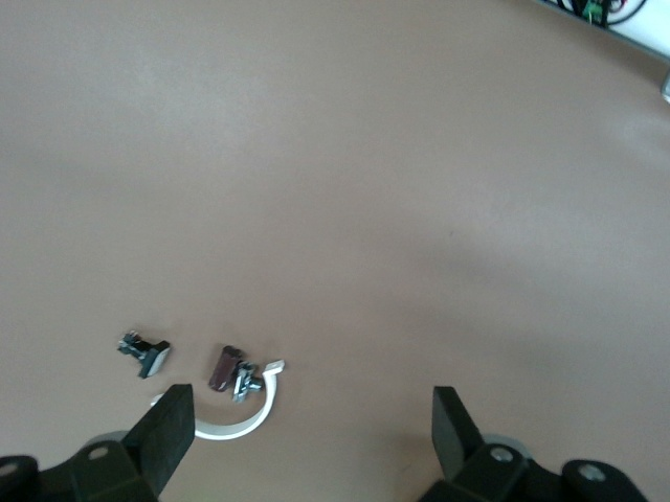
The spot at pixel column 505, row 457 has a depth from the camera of 10.4 centimetres.
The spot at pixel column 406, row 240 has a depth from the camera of 56.8 centimetres.
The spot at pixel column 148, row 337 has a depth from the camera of 58.5 centimetres.
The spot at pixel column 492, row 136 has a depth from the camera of 54.2 centimetres.
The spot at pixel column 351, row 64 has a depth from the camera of 51.6 centimetres.
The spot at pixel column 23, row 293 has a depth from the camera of 56.4 centimetres.
